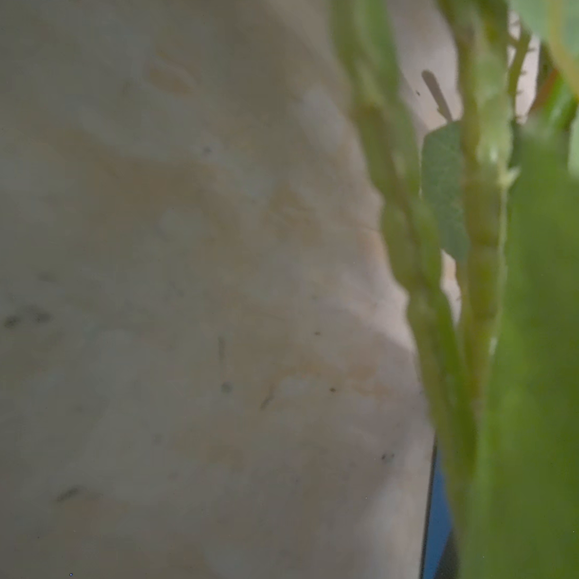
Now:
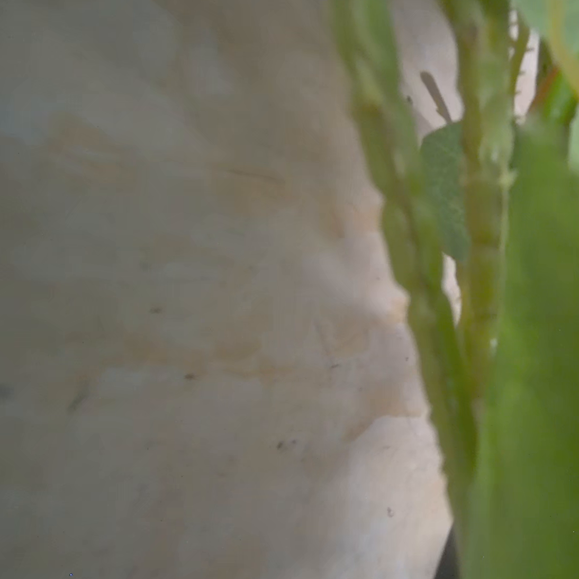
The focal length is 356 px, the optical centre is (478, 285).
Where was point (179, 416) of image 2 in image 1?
[329, 420]
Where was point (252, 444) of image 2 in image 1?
[370, 452]
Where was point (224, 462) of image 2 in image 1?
[352, 465]
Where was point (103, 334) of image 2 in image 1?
[294, 347]
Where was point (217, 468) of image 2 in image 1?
[347, 469]
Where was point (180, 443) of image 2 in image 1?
[327, 443]
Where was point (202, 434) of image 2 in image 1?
[341, 438]
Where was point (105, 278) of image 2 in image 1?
[298, 304]
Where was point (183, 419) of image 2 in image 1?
[331, 423]
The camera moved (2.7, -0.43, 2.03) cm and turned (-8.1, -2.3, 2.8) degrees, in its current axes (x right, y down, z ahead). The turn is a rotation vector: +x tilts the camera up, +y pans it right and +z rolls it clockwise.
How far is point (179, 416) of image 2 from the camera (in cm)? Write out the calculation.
Match in image 1: (329, 420)
Lens distortion: small, but non-square pixels can throw off triangulation
Estimated depth ≈ 6.8 cm
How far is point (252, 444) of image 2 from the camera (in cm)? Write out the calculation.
Match in image 1: (370, 452)
Lens distortion: small, but non-square pixels can throw off triangulation
Estimated depth ≈ 7.8 cm
